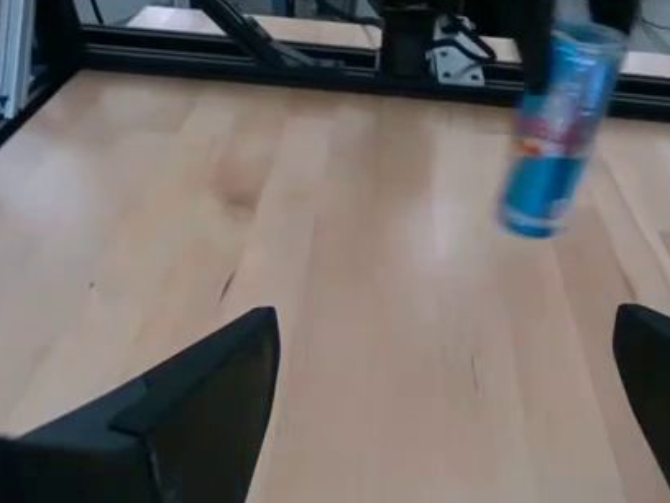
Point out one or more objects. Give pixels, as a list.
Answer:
- slim blue can (557, 133)

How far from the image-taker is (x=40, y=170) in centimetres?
46.3

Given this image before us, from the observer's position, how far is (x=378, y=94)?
1.866ft

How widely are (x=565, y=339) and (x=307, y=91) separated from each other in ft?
1.221

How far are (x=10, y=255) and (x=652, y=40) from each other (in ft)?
10.999

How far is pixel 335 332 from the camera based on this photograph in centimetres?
34.3

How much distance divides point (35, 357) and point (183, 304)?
0.283 ft

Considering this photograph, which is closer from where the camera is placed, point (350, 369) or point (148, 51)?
point (350, 369)

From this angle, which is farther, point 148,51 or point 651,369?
point 148,51

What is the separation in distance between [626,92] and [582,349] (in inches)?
15.44

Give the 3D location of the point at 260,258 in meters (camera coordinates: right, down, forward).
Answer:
(-0.052, 0.005, 0.390)

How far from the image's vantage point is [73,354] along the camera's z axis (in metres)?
0.332

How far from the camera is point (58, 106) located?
0.539 metres

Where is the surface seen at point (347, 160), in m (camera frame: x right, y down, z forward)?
(0.012, -0.082, 0.481)

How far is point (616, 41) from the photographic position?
0.290 metres

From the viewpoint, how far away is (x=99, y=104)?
0.543m

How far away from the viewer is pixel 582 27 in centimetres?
28.7

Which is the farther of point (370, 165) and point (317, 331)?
point (370, 165)
